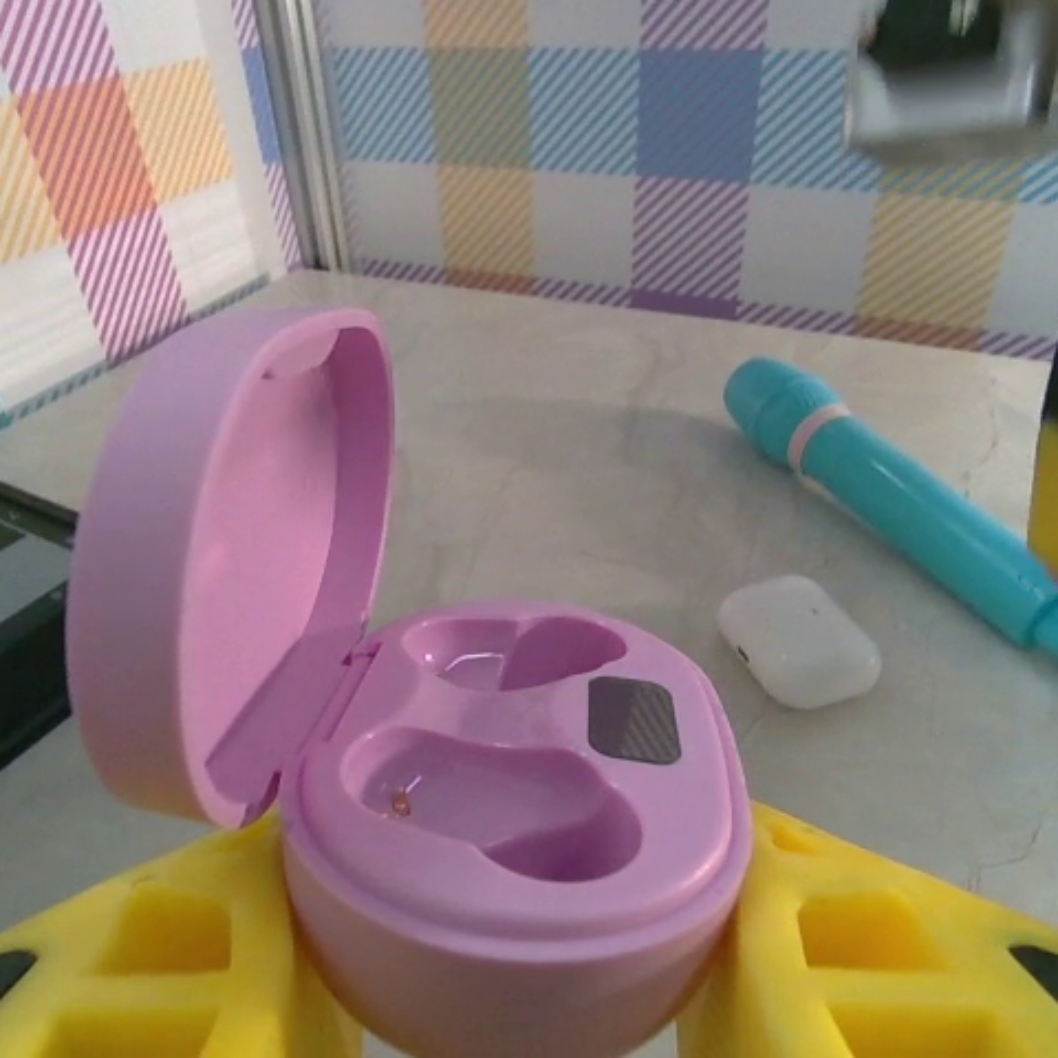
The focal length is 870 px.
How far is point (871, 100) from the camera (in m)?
0.18
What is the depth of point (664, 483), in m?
0.44
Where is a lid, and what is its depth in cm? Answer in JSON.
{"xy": [232, 523], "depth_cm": 8.2}
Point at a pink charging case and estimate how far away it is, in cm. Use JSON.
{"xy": [503, 781], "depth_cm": 7.4}
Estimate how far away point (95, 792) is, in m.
0.30
